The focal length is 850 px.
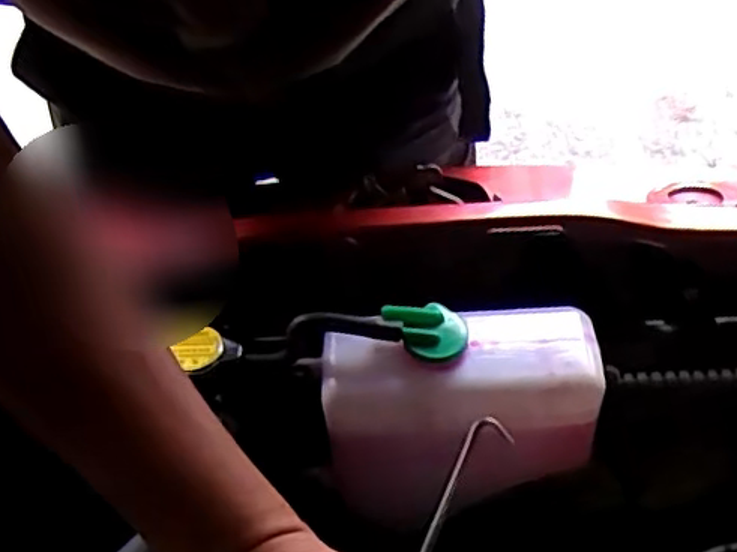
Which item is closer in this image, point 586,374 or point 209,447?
point 209,447

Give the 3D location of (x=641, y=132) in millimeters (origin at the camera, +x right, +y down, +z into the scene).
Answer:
(645, -338, 1994)

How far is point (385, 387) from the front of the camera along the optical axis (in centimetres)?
53.0

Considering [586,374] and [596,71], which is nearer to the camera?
[586,374]

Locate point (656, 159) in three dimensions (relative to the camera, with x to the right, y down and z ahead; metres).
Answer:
(0.674, -0.272, 1.974)

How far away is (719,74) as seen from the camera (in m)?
1.997

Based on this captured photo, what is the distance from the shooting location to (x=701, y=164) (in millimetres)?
1890

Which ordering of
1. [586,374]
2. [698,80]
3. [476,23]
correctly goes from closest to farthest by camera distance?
1. [586,374]
2. [476,23]
3. [698,80]

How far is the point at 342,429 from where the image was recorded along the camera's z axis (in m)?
0.548

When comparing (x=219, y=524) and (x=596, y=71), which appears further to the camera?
(x=596, y=71)

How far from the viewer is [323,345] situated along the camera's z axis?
0.567 m

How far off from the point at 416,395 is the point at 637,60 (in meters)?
1.752

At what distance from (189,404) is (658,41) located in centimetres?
194.3

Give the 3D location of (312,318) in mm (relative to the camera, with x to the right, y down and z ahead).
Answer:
(-35, 27, 544)

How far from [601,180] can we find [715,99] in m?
0.327

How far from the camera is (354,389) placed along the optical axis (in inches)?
21.05

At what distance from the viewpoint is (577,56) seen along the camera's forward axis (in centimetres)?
210.3

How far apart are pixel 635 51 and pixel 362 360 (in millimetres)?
1755

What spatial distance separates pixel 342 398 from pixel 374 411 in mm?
22

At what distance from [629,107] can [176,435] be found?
1.859m

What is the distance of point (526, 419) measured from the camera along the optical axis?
0.535 metres

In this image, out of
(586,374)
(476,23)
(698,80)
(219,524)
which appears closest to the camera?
(219,524)

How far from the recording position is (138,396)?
36.9 centimetres
